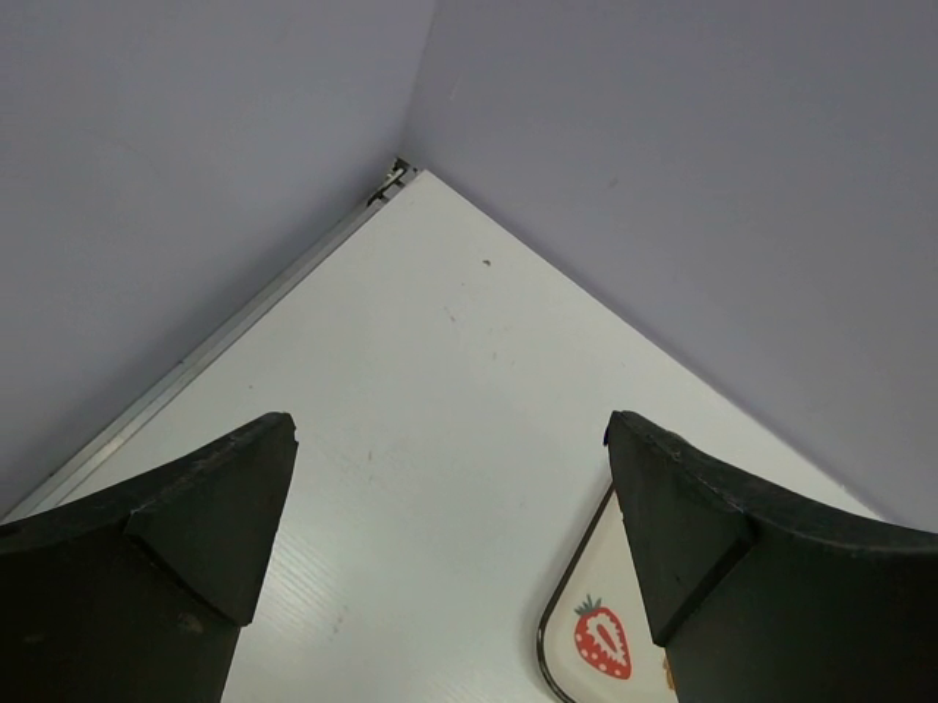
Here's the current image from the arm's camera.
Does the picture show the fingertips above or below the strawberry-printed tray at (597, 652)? Above.
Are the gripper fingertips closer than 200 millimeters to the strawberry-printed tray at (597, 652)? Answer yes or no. No.
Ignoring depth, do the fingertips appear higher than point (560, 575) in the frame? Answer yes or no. Yes.
